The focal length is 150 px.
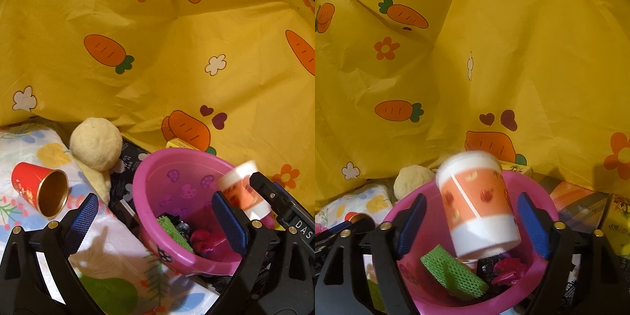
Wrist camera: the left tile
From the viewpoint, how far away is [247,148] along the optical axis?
34.5 cm

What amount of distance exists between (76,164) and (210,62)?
1.332 ft

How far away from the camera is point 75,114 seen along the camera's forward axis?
1.143ft

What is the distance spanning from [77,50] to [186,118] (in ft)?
1.183

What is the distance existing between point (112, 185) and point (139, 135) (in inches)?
7.95

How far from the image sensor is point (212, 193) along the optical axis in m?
0.315

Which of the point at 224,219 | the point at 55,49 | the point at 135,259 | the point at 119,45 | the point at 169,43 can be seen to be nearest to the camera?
the point at 224,219

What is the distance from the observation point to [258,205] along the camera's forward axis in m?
0.152

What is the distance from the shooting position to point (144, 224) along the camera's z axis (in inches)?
5.36

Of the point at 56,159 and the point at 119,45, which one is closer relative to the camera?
the point at 56,159

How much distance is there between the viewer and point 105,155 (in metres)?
0.334

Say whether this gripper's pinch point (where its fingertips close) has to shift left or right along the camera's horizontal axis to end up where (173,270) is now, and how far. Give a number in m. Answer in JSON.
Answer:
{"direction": "right", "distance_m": 0.025}

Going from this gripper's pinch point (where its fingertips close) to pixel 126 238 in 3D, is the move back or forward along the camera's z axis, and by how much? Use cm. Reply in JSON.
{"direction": "forward", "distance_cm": 5.1}

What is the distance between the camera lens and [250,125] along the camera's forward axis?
1.050 ft

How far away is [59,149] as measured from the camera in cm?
26.4

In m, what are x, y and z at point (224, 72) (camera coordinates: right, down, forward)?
(0.166, -0.208, 0.294)

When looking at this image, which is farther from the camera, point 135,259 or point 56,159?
point 56,159

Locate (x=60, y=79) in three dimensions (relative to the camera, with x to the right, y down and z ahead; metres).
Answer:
(-0.235, -0.189, 0.263)

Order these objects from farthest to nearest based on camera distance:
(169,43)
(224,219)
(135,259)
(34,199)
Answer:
(169,43) → (135,259) → (34,199) → (224,219)

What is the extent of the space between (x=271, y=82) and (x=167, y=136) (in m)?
0.352

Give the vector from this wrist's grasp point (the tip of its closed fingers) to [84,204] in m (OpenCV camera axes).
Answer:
(-0.049, 0.001, -0.039)

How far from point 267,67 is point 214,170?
28.8 centimetres

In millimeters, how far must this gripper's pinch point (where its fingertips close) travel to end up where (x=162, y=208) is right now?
235

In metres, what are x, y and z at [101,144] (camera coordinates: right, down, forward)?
(-0.129, -0.030, 0.321)

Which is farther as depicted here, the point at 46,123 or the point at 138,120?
the point at 138,120

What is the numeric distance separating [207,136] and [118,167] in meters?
0.287

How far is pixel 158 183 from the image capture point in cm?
27.8
